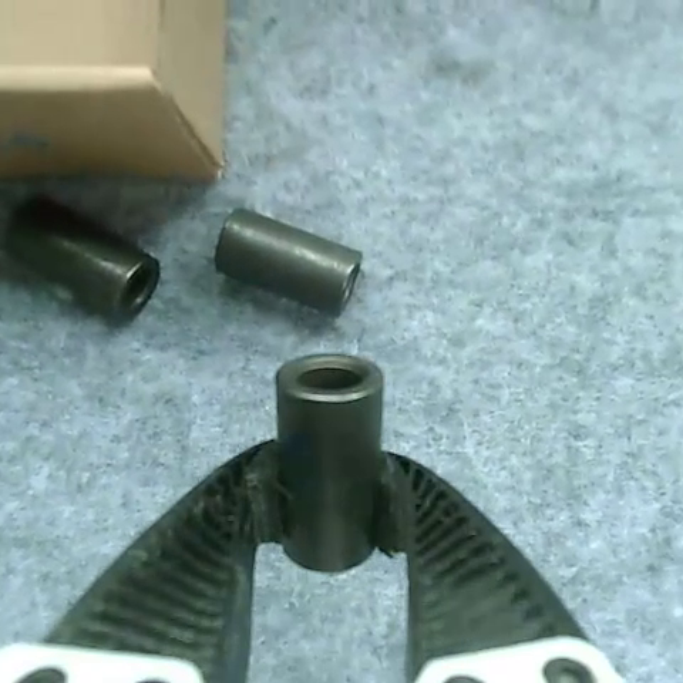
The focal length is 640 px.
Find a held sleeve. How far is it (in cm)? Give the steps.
Position in the image: (330, 427)
Edges: (278, 462), (382, 462)
Apparent size = 382 - 278 = 104 px
Real size ~ 1.8 cm
Distance = focal length * real size / apparent size = 640 * 1.8 / 104 = 11.1 cm
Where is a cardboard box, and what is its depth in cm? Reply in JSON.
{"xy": [39, 123], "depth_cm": 13.4}
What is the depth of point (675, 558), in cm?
16.9
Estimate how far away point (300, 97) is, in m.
0.18
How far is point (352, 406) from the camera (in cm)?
10.3
